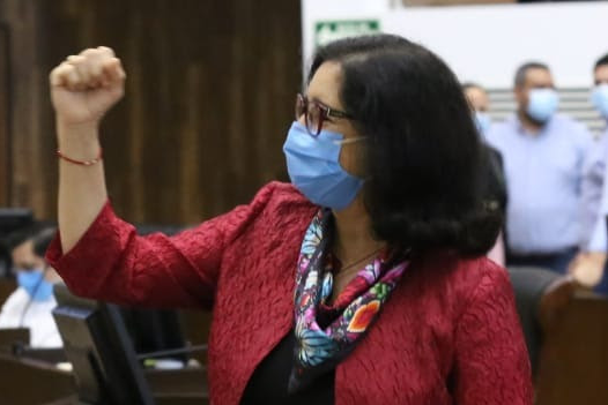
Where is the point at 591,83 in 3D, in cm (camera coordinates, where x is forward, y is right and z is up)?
(926, 131, 54)

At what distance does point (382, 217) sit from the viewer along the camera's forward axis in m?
2.10

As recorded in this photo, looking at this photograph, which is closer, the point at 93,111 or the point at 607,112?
the point at 93,111

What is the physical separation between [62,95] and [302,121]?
0.89 ft

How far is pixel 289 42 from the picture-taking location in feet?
40.0

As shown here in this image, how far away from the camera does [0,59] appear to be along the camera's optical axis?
12.3 m

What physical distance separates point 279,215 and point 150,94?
1013 centimetres

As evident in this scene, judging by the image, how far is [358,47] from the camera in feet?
7.04

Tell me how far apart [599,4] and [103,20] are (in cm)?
410

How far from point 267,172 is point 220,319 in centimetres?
981

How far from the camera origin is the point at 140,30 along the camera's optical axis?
12.4 m

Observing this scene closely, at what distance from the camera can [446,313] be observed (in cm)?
208

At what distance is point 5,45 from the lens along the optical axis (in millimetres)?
12320

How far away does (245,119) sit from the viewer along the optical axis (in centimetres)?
1225

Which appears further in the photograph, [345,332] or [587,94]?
[587,94]

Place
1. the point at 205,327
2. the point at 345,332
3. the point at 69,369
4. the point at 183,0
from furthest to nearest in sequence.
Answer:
1. the point at 183,0
2. the point at 205,327
3. the point at 69,369
4. the point at 345,332

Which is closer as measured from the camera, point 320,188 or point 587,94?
point 320,188

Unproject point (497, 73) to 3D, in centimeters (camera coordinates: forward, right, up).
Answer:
(934, 89, 60)

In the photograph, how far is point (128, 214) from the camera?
12445mm

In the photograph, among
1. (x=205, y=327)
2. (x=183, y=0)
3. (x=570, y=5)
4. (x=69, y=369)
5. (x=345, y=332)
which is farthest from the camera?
(x=183, y=0)

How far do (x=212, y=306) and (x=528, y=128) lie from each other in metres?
6.00

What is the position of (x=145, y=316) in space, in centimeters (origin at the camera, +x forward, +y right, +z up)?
(552, -44, -32)

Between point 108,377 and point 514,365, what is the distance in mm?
2271
